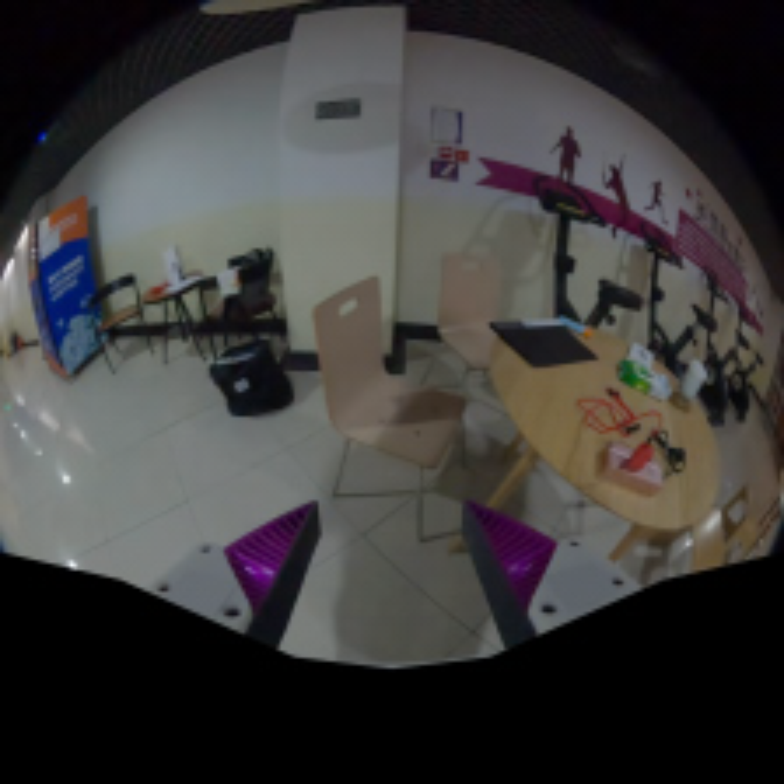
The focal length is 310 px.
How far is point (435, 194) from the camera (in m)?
1.788
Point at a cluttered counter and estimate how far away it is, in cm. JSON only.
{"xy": [561, 393], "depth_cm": 68.0}
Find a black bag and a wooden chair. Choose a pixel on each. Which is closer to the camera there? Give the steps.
Black bag: at (250, 379), depth ≈ 151.8 cm
Wooden chair: at (376, 362), depth ≈ 123.0 cm
Comparison: 123.0 < 151.8
Answer: wooden chair
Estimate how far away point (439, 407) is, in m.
1.172
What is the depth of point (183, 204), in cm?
158.2
